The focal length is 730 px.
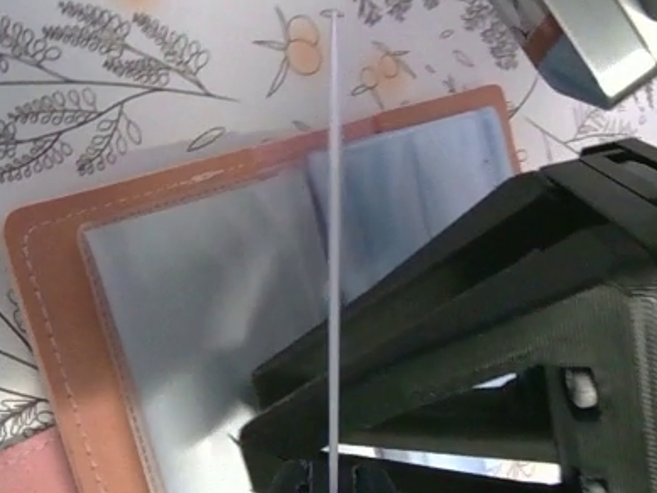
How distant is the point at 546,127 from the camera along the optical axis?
9.87 inches

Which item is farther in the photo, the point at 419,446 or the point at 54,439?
the point at 419,446

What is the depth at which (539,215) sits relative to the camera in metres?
0.151

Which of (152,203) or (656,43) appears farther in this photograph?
(152,203)

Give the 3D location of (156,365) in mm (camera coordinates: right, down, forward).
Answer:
(-36, 25, 153)

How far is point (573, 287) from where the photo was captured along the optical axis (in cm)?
11.3

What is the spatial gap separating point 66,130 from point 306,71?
6.5 cm

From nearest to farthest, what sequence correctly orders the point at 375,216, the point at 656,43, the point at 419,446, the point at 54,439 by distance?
the point at 656,43 → the point at 54,439 → the point at 419,446 → the point at 375,216

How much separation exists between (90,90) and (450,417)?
0.103 metres

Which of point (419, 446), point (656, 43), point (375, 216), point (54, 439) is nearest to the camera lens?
point (656, 43)

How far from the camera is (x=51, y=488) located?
138mm

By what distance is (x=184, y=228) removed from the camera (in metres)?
0.159

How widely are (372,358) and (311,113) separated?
0.075 metres

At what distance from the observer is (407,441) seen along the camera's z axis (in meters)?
0.160

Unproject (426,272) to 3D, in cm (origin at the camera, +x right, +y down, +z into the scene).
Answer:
(2.1, 0.5, 15.5)

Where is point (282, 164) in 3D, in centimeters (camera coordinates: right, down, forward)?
(-1.1, -2.0, 17.6)

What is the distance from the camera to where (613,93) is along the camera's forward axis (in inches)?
4.78

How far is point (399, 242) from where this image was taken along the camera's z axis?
0.194m

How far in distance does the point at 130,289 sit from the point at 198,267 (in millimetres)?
17

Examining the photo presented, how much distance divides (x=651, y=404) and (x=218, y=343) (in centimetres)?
9.0

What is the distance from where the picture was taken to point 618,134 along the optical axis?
28.2cm

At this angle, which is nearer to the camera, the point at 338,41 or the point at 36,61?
the point at 36,61

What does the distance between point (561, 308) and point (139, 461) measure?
0.089m
